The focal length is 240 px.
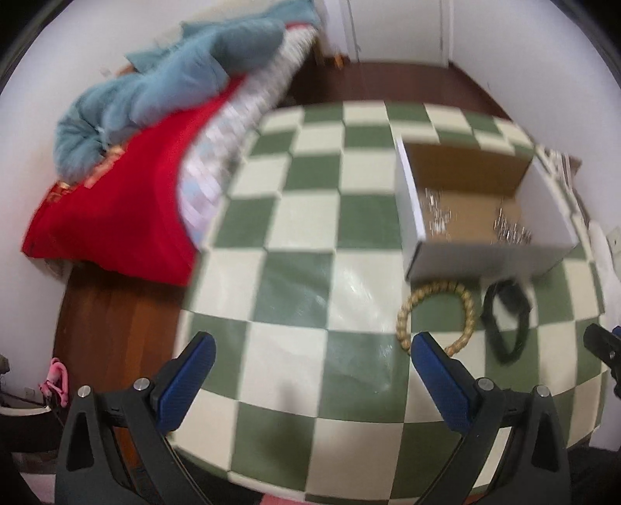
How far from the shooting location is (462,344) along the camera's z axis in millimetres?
170

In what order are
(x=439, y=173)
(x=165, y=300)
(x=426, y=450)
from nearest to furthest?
(x=426, y=450), (x=439, y=173), (x=165, y=300)

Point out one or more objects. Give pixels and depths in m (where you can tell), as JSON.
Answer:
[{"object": "black band", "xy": [493, 333]}, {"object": "blue quilt", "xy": [155, 89], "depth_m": 0.348}, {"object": "open white cardboard box", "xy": [484, 255], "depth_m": 0.154}, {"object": "red cover", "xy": [116, 217], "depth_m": 0.372}, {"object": "tan beaded bracelet", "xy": [403, 310]}, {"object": "green-and-cream checkered table", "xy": [310, 295], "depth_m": 0.225}]

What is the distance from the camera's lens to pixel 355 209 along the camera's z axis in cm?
26.0

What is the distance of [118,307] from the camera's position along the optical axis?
820 millimetres

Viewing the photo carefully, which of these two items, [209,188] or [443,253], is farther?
[209,188]

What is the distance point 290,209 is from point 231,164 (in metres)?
0.191

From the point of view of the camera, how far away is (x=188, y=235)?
379 millimetres

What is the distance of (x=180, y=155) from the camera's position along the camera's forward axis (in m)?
0.327

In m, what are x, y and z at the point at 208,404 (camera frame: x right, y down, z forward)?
(-0.103, 0.140, 0.191)

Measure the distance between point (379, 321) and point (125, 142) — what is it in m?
0.799

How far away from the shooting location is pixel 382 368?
0.183m

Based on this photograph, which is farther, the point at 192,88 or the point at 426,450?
the point at 192,88

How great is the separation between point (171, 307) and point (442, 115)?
98.4 centimetres

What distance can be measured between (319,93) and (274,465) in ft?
5.736

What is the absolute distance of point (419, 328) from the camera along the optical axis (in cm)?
19.1

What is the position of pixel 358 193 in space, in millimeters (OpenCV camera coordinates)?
(54, -83, 269)

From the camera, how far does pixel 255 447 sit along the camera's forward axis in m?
0.166
